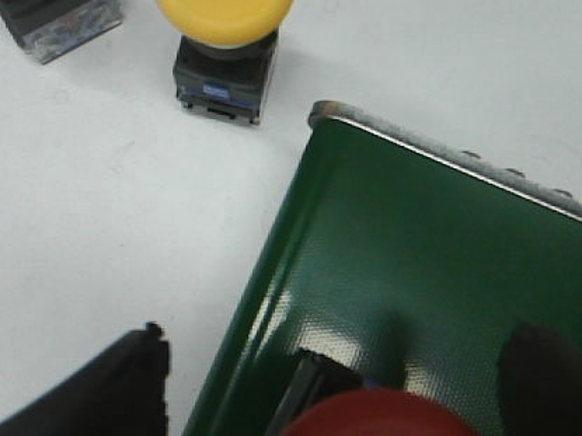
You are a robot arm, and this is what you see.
Measured point to point, the surface at x=260, y=286 and the surface at x=509, y=114 are fourteen centimetres apart.
The estimated depth of the surface at x=506, y=55 from the camera is twenty-six centimetres.
The range from the camera to the surface at x=260, y=286 is eighteen centimetres.
Seen from the camera, of the surface at x=274, y=230 and the surface at x=157, y=352 the further one is the surface at x=274, y=230.
The surface at x=509, y=114 has a depth from the camera of twenty-six centimetres.
